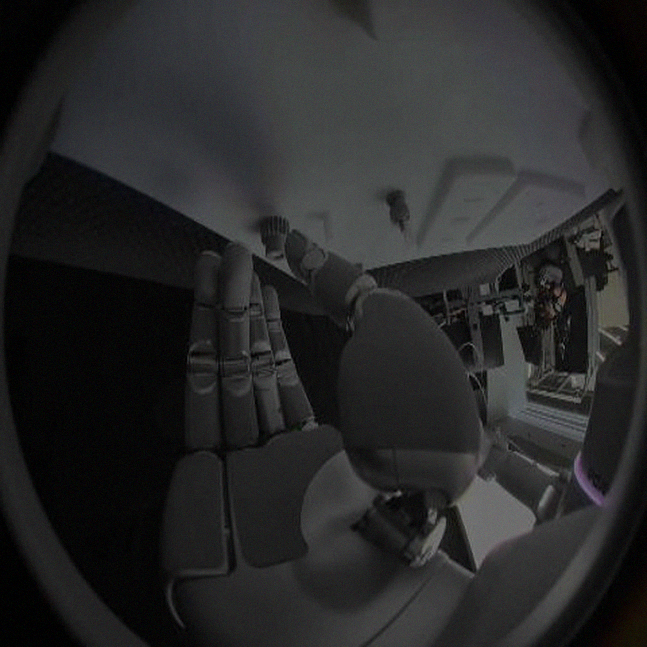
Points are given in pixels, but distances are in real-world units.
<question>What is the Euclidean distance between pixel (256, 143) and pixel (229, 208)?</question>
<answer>46 millimeters</answer>
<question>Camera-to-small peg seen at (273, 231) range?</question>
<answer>115 millimeters</answer>
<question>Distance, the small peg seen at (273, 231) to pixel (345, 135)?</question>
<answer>68 millimeters</answer>
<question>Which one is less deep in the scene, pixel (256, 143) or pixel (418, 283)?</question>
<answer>pixel (256, 143)</answer>
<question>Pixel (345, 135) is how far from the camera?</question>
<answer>65 millimeters</answer>
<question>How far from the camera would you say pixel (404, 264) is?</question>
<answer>260 millimeters</answer>
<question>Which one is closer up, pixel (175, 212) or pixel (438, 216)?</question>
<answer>pixel (175, 212)</answer>
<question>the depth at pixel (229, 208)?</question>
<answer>98 millimeters</answer>
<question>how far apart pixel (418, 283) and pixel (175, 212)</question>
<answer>450 millimeters</answer>
